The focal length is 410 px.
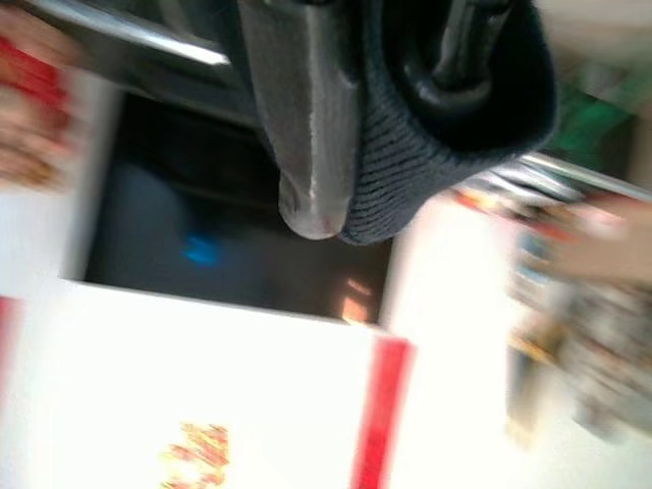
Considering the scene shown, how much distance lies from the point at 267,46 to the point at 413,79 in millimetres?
28

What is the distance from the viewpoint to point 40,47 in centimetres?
100.1

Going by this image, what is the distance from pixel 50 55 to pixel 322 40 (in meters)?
1.267

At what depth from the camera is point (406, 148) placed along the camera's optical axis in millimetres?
84

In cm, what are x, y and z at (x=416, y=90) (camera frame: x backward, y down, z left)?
(-7.6, -3.0, -1.7)

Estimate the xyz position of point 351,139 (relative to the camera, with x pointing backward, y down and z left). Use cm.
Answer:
(-8.6, -2.4, -0.5)

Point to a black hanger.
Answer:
(458,51)

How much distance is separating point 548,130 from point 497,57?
0.78 inches

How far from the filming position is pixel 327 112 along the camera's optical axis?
8.1 cm

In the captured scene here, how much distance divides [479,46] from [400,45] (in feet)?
0.046

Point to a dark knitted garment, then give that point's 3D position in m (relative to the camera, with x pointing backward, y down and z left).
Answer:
(446,134), at (-0.086, -0.024, -0.025)

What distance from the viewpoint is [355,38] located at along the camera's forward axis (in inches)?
2.69

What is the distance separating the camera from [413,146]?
0.082 metres

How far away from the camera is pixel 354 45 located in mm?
69

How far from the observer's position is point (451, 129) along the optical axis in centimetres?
8.7

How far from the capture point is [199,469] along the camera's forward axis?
1.417 metres
